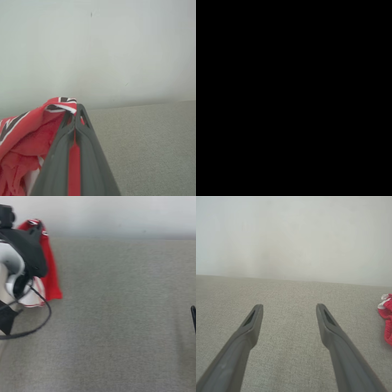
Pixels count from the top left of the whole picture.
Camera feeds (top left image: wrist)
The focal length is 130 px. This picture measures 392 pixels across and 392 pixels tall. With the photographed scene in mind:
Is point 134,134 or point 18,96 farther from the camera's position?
point 18,96

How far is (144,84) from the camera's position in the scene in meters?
0.573

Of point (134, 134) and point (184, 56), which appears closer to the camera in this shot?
point (134, 134)

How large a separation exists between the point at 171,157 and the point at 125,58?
30.1 centimetres

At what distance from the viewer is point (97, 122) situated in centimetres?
37.9

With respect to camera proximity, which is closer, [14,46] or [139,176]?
[139,176]

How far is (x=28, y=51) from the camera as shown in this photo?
0.337 meters

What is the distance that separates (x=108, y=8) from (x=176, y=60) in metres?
0.331

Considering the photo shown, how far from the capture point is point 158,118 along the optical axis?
0.445 metres

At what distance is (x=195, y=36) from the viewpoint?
486 millimetres

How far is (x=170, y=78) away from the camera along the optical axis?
1.955 ft

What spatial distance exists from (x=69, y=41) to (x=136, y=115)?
0.297m

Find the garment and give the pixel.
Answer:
(7, 146)

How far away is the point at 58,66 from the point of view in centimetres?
39.8

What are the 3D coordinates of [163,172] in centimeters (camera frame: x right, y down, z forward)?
(13.7, 15.7, 30.9)

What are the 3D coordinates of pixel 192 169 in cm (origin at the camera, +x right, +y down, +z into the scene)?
(20.8, 15.9, 33.1)

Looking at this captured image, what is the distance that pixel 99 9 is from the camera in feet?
1.085

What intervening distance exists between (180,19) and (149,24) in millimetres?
97
